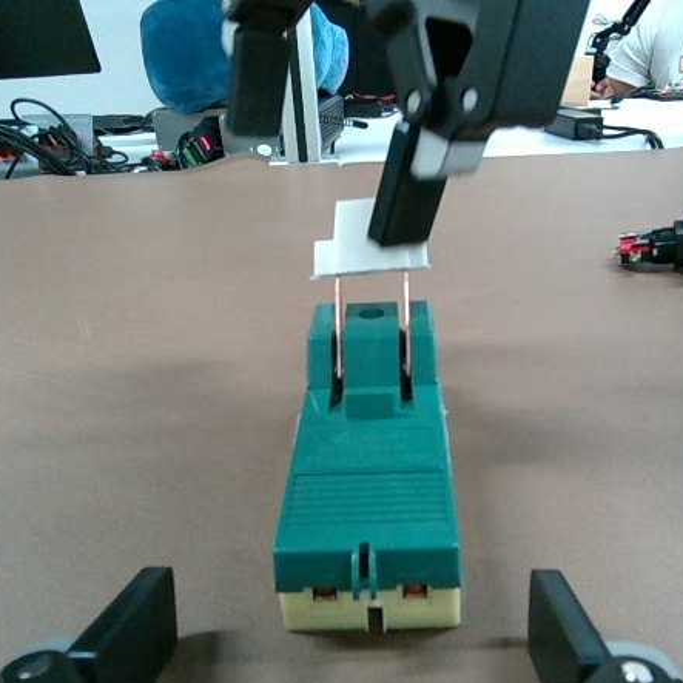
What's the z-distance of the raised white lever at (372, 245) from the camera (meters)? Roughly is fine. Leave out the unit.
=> 0.20
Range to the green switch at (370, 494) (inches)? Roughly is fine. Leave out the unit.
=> 6
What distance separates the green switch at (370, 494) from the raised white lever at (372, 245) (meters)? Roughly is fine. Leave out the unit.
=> 0.09
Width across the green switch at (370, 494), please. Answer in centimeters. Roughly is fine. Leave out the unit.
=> 4
